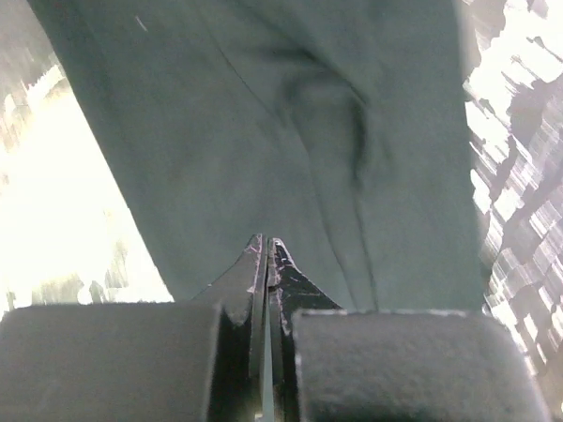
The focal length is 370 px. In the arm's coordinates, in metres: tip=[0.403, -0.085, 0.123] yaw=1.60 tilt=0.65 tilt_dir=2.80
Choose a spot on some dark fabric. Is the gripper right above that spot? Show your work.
Dark fabric: at (283, 105)
Where the gripper would land: (227, 185)
Gap right in the image ≈ 0.040 m
Gap up in the image ≈ 0.054 m
Image right, in the arm's axes = (cos(yaw), sin(yaw)) = (cos(1.60), sin(1.60)) = (-0.029, 1.000)
Image up, in the arm's axes = (-sin(yaw), cos(yaw)) = (-1.000, -0.029)
Move = gap right * image right + gap up * image up = 0.040 * (-0.029, 1.000) + 0.054 * (-1.000, -0.029) = (-0.055, 0.038) m
New position = tip + move = (0.403, -0.085) + (-0.055, 0.038) = (0.348, -0.047) m
Distance to move = sqrt((-0.055)^2 + 0.038^2) = 0.067 m
Lined up (within 0.02 m)? 0.067 >= 0.02, so no
